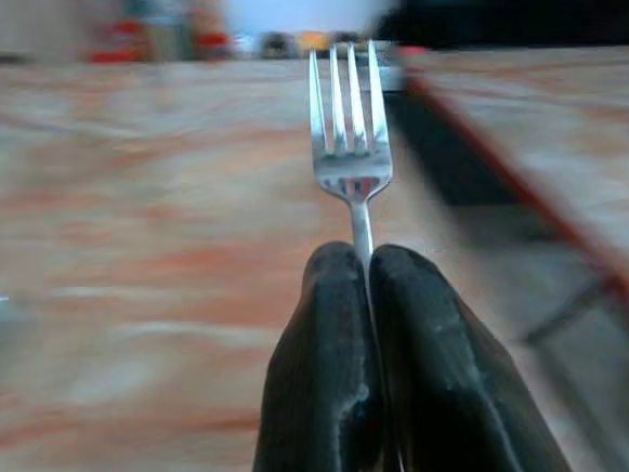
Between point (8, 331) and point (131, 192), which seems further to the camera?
point (131, 192)

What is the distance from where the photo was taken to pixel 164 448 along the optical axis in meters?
0.183

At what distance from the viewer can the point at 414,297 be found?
0.231ft

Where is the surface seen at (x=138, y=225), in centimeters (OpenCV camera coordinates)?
(-13.3, -0.8, 33.3)

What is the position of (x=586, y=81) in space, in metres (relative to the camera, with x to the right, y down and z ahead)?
(0.492, -0.279, 0.785)

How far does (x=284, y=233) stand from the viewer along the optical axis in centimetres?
31.9

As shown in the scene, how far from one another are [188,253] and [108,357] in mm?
93

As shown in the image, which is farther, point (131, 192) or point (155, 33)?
point (155, 33)

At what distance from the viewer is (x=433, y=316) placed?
0.066m

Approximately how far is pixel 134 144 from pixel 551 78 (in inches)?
28.90

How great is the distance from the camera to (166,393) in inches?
8.08

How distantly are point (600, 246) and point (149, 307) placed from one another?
297mm

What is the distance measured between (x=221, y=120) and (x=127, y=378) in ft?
1.291

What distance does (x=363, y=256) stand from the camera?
0.105 m

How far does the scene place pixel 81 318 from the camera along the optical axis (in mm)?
248

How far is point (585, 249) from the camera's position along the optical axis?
11.80 inches

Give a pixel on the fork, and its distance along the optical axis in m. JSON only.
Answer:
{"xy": [353, 168], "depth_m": 0.127}

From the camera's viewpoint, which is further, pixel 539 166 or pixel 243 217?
pixel 539 166
